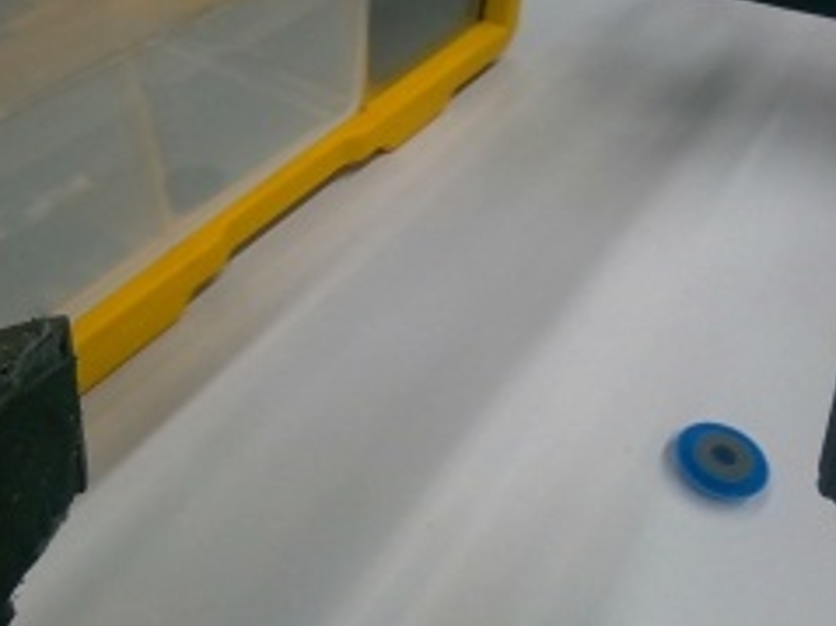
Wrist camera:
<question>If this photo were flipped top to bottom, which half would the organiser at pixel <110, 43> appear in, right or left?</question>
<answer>Left.</answer>
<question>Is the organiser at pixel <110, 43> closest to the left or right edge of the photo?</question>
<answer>Left.</answer>
